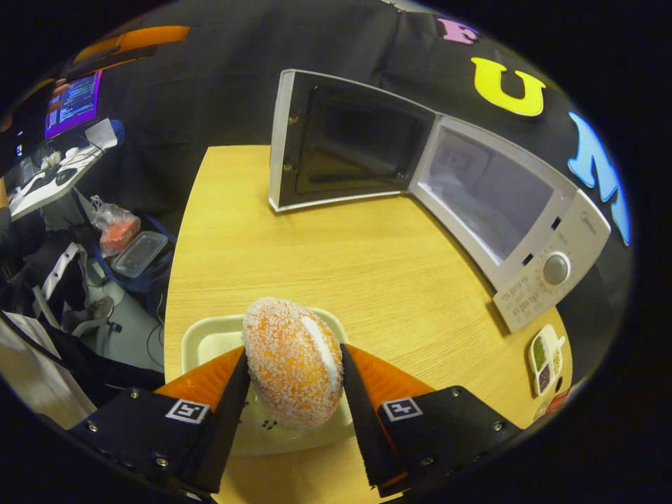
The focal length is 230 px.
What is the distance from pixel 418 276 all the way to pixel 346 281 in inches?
4.82

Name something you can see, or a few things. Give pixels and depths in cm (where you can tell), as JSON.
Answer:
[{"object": "control panel", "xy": [551, 273]}, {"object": "orange crumb-coated bun", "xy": [292, 363], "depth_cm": 10.6}, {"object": "pale tray", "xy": [204, 336], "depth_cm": 18.2}, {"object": "small compartment dish", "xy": [546, 357]}, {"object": "door", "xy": [348, 143], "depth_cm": 31.4}]

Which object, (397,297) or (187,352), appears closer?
(187,352)

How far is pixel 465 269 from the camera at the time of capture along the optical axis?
37.4 centimetres

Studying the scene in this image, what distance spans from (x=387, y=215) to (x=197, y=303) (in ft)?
1.214

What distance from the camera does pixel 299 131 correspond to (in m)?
0.249

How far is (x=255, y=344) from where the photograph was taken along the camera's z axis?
0.116 m

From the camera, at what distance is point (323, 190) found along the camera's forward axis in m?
0.357

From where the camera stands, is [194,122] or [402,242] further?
[194,122]

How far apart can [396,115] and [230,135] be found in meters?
0.862

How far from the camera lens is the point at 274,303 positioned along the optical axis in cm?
13.9

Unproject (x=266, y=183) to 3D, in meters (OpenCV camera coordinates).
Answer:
(-0.136, -0.159, 0.420)

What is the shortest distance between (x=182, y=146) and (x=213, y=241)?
0.869m

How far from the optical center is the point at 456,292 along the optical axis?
0.324m

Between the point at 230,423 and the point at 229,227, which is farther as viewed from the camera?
the point at 229,227

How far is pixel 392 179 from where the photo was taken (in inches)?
17.63

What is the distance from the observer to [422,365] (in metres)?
0.221

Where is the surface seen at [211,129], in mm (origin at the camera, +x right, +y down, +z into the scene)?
(-524, -641, 749)
